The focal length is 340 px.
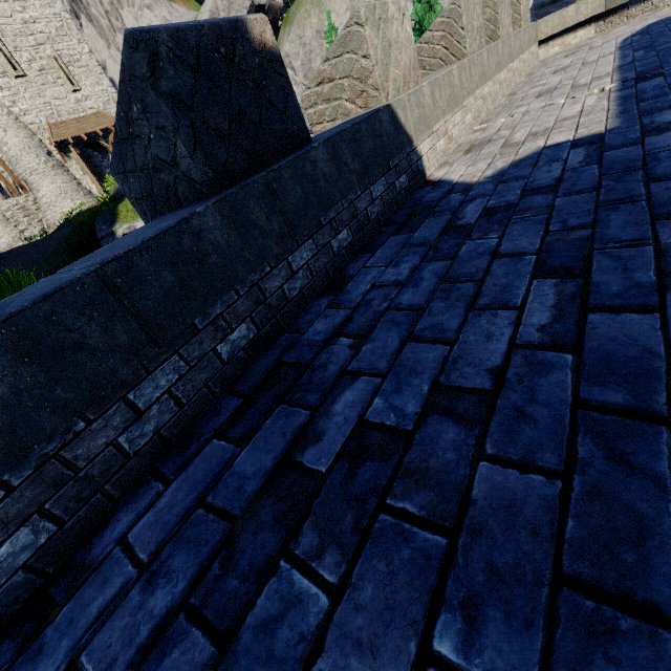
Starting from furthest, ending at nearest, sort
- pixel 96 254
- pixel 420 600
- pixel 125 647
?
pixel 96 254 > pixel 125 647 > pixel 420 600

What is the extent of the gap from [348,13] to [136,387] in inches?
1958

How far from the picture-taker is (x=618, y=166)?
2.81 m

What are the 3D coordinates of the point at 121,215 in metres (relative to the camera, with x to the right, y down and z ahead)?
(-11.18, -6.26, 17.50)

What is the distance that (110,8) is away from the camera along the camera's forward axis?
4525 centimetres

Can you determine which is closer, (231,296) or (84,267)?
(84,267)

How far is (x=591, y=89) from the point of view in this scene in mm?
5191

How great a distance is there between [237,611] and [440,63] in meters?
9.00

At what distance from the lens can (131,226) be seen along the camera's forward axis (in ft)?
57.2

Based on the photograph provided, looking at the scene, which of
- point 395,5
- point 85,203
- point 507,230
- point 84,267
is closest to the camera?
point 84,267

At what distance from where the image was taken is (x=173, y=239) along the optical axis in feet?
6.47

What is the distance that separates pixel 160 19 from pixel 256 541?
223 ft

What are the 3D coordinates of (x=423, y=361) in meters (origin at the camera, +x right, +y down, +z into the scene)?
(0.48, 0.14, 1.83)

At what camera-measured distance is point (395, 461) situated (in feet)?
4.69

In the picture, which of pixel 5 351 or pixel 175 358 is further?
pixel 175 358

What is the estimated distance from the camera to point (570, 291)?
1.85 meters

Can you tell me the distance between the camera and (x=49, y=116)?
25312mm

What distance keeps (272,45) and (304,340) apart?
2.50m

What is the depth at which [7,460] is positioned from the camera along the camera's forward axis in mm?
1462

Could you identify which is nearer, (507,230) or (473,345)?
(473,345)

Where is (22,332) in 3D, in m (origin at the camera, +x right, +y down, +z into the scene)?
(-1.38, -0.01, 1.48)

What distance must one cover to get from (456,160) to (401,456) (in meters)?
4.85

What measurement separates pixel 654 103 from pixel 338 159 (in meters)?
3.70
